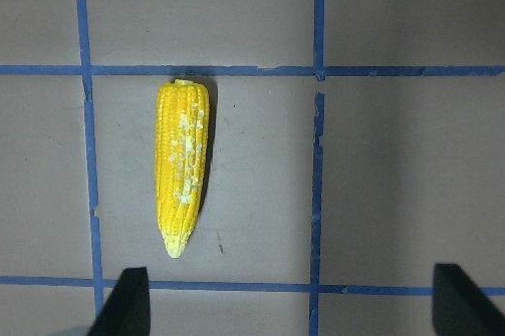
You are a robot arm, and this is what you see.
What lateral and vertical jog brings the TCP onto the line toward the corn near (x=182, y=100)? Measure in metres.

0.08 meters to the left, 0.04 meters up

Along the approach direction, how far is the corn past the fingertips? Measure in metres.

around 0.29 meters

